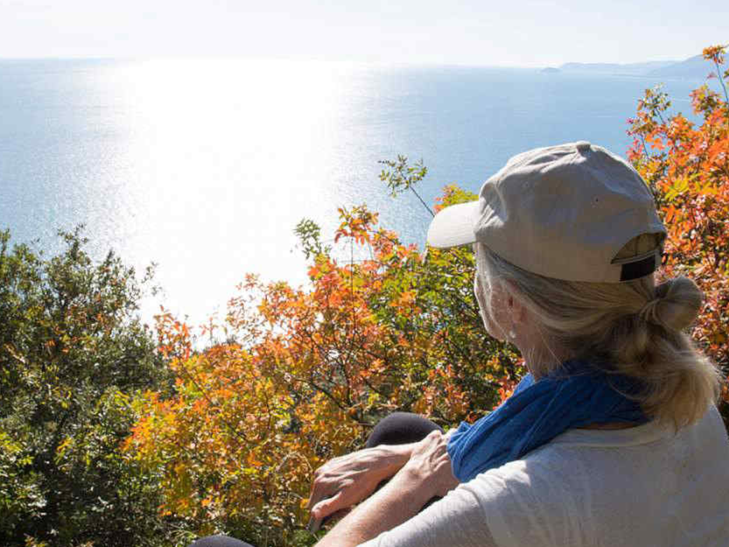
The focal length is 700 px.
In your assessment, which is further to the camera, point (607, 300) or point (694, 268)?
point (694, 268)

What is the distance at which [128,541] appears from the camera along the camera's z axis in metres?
5.04

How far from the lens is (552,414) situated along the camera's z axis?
1.15 m

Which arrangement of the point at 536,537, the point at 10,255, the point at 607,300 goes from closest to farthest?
the point at 536,537 < the point at 607,300 < the point at 10,255

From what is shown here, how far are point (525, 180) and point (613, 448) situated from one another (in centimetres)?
47

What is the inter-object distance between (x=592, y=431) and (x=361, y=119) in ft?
229

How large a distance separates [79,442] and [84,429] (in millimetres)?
315

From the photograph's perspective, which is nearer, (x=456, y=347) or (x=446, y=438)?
(x=446, y=438)

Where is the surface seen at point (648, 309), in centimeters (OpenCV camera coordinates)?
(47, 6, 123)

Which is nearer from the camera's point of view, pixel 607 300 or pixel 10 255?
pixel 607 300

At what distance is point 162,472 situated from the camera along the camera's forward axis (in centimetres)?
400

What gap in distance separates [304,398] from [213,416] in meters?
0.78

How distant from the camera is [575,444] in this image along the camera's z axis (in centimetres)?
108

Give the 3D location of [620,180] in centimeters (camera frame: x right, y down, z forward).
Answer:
(44, -16, 127)

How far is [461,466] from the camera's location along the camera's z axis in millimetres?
1409

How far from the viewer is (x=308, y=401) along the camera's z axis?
4.19 metres

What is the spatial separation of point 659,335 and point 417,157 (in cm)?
4170

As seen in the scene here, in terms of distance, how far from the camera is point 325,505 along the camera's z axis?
174cm

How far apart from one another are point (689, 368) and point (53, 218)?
38037mm

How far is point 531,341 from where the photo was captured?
1.32 m

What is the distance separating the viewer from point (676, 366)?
3.87 ft

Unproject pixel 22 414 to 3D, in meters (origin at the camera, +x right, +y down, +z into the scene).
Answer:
(-3.13, 1.29, 6.11)

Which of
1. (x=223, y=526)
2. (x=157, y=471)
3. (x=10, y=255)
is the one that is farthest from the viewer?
(x=10, y=255)
